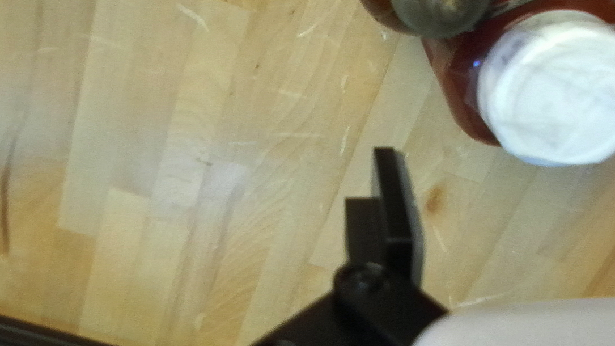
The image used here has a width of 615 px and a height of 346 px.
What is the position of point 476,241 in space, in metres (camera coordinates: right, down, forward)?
(0.114, 0.046, 0.395)

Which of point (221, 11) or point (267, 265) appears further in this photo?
point (267, 265)

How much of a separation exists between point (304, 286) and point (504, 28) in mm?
260

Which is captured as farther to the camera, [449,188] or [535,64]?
[449,188]

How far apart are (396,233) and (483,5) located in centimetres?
9.3

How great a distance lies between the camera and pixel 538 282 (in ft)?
1.332

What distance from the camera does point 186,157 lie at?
1.253 ft

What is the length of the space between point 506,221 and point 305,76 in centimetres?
16.2

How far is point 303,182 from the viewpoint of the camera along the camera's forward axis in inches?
15.13

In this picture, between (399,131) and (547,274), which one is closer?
(399,131)

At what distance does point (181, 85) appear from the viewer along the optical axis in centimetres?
36.1

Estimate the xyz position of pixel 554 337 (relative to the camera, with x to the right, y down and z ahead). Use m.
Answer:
(0.036, 0.024, 0.085)

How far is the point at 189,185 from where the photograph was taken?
0.391m

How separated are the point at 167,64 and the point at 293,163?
0.318ft

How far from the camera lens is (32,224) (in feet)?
1.355

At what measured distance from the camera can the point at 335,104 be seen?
359mm

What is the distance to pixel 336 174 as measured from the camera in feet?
1.247

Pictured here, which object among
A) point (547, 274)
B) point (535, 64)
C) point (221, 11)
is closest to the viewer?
point (535, 64)

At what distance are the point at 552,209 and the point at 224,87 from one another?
223 mm

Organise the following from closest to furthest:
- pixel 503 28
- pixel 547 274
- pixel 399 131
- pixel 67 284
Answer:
pixel 503 28 < pixel 399 131 < pixel 547 274 < pixel 67 284

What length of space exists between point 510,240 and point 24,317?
1.166ft

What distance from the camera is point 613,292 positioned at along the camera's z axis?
0.391 m

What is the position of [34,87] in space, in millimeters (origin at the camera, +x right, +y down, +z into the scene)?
(-166, -53, 369)
